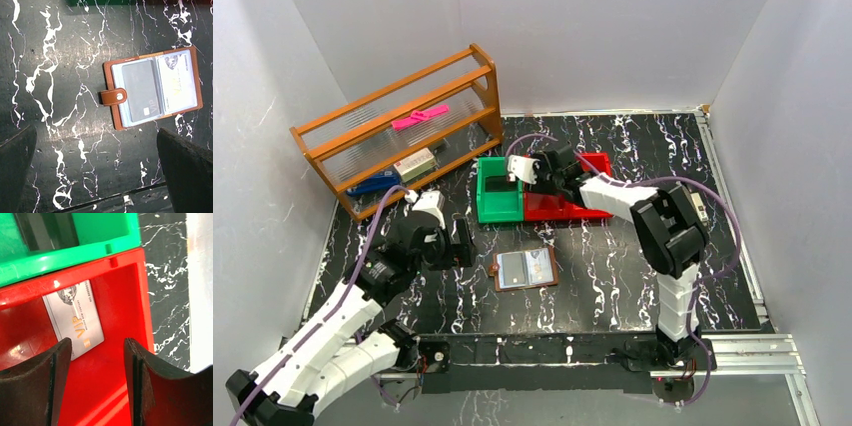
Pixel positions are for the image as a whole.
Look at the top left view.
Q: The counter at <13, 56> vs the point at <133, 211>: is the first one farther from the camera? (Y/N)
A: N
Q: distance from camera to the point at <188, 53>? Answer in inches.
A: Depth: 12.9 in.
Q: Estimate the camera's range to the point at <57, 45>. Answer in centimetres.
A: 27.3 cm, roughly.
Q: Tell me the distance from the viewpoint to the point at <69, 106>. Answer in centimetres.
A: Roughly 28.6 cm.
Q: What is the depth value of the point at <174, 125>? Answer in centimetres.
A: 34.9 cm, roughly.
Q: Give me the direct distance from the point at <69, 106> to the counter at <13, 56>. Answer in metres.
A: roughly 0.099 m
